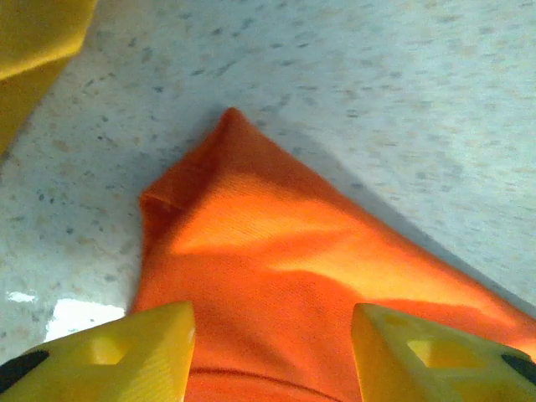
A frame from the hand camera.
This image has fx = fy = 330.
In the photo, does the mustard-yellow t-shirt located at (34, 43) lie right or left of the orange t-shirt located at (277, 275)?
Answer:
left
The orange t-shirt located at (277, 275) is fixed in place. Closer to the camera or farther from it: which way does the mustard-yellow t-shirt located at (34, 43) have to go to reach it?
Answer:
farther
For the orange t-shirt located at (277, 275) to reach the mustard-yellow t-shirt located at (34, 43), which vertical direction in the image does it need to move?
Answer:
up
